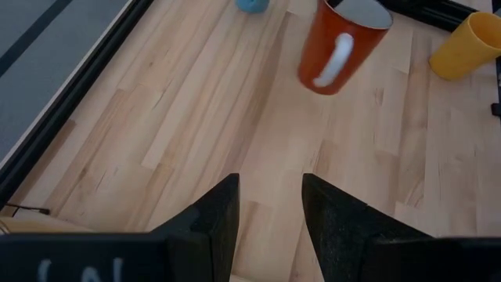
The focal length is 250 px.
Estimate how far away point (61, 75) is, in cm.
137.7
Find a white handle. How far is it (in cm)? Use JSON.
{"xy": [343, 49], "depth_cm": 29.9}
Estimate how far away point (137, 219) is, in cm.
34.5
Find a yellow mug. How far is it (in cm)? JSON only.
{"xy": [470, 48], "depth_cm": 45.3}
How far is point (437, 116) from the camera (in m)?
0.483
